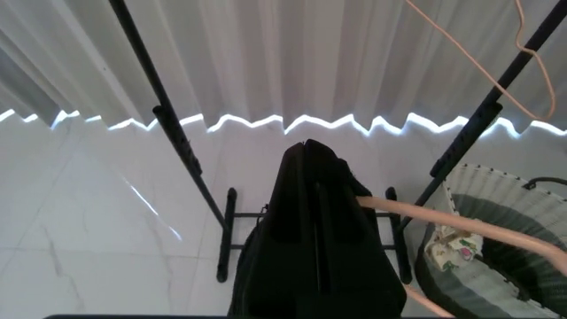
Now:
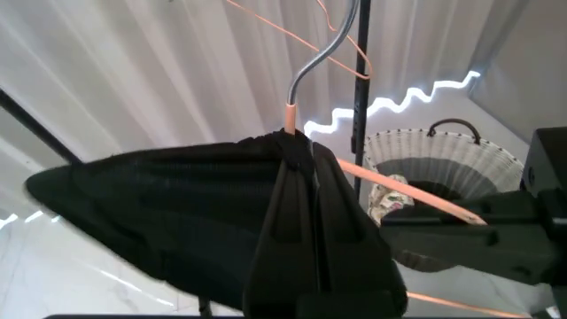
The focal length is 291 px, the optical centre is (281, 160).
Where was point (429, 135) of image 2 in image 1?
[525, 187]
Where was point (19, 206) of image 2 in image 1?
[84, 106]
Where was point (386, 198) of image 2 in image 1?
[458, 240]
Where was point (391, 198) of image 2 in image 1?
[463, 242]
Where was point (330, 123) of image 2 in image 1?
[400, 126]
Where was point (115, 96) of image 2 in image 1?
[204, 30]
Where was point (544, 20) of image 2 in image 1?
out of view
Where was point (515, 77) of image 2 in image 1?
out of view
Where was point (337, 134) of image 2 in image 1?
[403, 138]
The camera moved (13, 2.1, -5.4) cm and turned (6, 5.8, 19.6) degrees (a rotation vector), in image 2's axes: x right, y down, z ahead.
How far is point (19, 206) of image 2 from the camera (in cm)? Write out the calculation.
In image 1: (84, 106)
Lens distortion: small
Without the rotation = (84, 106) rotated by (-6, -5.8, -19.6) degrees = (36, 213)
Shift in x = 36 - 19 = 17 px
Pixels from centre = 36 - 281 = -245 px
Depth = (focal length * move right - pixels from centre * move ahead) / shift = (291 * 13 - (-245) * (-5.4)) / 17 = (3783 - 1323) / 17 = 2460 / 17 = 144.7 cm
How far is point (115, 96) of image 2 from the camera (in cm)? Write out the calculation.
In image 1: (204, 30)
Lens distortion: small
Without the rotation = (204, 30) rotated by (-6, -5.8, -19.6) degrees = (141, 98)
Shift in x = 141 - 115 = 26 px
Pixels from centre = 141 - 281 = -140 px
Depth = (focal length * move right - pixels from centre * move ahead) / shift = (291 * 13 - (-140) * (-5.4)) / 26 = (3783 - 756) / 26 = 3027 / 26 = 116.4 cm
